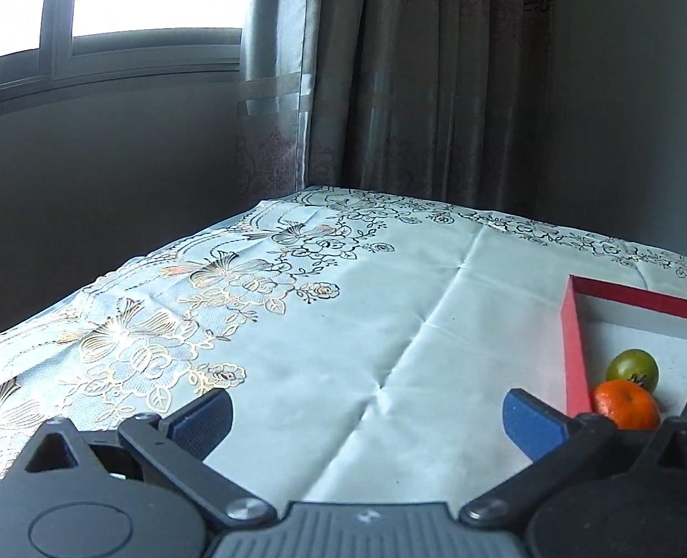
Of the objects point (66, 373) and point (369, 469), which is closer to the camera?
point (369, 469)

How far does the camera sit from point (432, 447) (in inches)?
7.11

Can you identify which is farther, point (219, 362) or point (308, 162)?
point (308, 162)

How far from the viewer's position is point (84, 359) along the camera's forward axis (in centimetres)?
22.7

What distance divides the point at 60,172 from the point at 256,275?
498 millimetres

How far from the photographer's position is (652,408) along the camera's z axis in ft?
0.491

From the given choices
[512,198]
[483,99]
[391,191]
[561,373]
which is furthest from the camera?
[512,198]

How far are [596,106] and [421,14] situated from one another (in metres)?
0.635

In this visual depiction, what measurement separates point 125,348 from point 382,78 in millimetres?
590

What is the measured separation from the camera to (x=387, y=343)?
10.28 inches

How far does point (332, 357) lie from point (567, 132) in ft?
3.783

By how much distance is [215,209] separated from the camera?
2.505 feet

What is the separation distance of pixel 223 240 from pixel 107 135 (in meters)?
0.388

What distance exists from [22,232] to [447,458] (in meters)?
0.723

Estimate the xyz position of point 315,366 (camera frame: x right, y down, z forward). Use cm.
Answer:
(-1.7, 5.1, 23.8)

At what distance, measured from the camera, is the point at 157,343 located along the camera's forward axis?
25.1 centimetres

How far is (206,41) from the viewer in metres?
0.647

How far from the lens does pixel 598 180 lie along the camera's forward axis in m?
1.002

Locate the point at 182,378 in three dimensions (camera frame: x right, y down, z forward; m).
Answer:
(-0.094, 0.057, 0.221)

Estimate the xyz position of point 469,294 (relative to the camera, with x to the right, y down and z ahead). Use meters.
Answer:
(0.103, 0.013, 0.326)

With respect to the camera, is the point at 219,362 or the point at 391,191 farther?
the point at 391,191

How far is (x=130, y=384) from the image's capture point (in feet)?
0.699

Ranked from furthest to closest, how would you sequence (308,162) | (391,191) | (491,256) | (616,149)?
(616,149) > (391,191) > (308,162) > (491,256)
